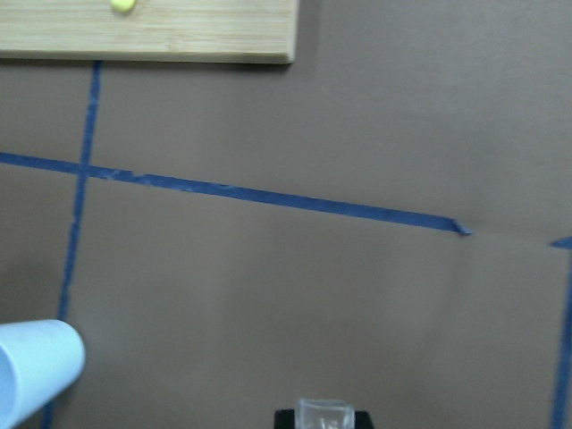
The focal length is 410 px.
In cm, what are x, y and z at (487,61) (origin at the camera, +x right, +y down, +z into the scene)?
(14.8, -11.2, 30.4)

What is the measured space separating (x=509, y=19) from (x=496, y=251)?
171mm

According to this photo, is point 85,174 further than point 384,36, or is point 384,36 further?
point 85,174

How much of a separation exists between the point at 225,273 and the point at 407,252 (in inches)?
5.66

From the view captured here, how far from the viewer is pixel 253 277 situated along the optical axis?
1.088 ft

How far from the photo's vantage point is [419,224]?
0.309 metres

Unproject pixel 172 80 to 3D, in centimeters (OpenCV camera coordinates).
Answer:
(-9.8, -11.3, 35.1)

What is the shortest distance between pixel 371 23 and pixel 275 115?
0.336 ft

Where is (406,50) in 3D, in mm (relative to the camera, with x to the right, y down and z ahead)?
(91, -124, 316)

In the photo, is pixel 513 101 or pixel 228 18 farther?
pixel 228 18

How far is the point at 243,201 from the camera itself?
1.101 feet

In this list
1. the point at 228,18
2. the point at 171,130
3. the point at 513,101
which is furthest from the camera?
the point at 171,130

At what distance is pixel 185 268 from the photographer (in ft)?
1.125

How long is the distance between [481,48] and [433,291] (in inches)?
7.23

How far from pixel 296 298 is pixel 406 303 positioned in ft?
0.273

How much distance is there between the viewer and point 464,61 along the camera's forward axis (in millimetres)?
307

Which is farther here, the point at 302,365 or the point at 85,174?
the point at 85,174

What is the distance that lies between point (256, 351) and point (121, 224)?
15.6cm

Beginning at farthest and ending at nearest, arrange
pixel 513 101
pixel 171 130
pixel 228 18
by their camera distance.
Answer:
pixel 171 130 → pixel 228 18 → pixel 513 101

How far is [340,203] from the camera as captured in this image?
32.1 cm

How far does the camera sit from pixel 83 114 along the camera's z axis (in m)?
0.366

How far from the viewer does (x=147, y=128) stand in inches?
13.94

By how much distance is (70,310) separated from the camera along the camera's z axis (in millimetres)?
361
